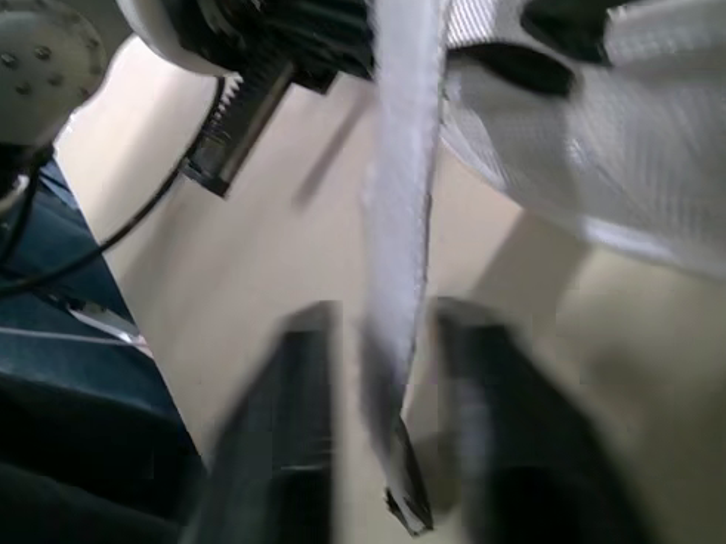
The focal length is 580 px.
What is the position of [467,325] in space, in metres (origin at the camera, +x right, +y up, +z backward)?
(0.016, -0.008, -0.089)

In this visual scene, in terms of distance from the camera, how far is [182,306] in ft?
0.822

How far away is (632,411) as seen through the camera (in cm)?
10.8

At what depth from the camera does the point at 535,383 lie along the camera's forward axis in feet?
0.258

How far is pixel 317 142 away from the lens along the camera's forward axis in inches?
9.17

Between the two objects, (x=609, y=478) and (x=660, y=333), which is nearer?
(x=609, y=478)

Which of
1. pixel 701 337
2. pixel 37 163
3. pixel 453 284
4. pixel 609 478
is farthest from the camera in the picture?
pixel 37 163

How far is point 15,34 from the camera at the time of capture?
173mm

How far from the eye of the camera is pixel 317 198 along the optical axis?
0.216m

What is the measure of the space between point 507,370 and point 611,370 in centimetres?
4.4

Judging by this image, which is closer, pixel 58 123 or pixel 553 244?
pixel 553 244

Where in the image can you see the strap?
(404, 133)

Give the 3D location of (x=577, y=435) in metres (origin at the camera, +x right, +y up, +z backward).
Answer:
(0.027, -0.021, -0.073)

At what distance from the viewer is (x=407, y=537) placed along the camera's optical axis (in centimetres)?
10.8

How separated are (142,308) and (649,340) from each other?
0.760 ft

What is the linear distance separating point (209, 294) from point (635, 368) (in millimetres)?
174

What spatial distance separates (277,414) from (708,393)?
77mm

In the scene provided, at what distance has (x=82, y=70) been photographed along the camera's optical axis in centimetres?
18.9
